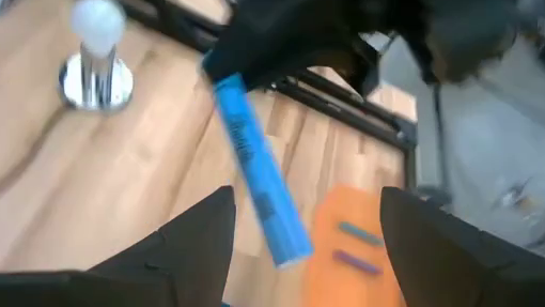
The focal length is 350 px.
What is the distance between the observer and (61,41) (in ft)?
1.691

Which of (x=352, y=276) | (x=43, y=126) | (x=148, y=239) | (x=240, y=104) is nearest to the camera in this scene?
(x=148, y=239)

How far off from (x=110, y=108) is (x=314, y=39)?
0.389m

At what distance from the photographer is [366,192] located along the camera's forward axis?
62.3cm

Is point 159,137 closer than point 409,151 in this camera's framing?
Yes

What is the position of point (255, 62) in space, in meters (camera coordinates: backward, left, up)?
(-0.192, 0.009, 0.051)

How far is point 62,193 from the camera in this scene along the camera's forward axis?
421 mm

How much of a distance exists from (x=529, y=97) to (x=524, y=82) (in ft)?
0.733

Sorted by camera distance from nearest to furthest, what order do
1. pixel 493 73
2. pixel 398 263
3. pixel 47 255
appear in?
1. pixel 398 263
2. pixel 47 255
3. pixel 493 73

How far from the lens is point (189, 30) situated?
0.600 m

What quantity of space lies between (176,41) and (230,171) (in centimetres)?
26.1

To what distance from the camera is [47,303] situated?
0.036 m

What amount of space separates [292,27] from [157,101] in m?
0.408

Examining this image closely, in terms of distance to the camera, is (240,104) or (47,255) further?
(47,255)

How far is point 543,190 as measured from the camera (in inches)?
100.00

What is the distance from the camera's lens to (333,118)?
68.1 cm

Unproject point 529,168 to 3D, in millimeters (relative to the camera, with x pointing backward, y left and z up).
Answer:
(-2617, -1982, -115)

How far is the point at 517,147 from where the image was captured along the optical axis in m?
2.695

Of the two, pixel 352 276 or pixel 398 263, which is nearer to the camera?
pixel 398 263

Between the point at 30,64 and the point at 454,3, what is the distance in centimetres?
53.5

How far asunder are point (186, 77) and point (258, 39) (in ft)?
1.430

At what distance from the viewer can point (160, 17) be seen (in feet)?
1.902

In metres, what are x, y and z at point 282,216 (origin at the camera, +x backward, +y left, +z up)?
(-0.150, -0.004, -0.027)
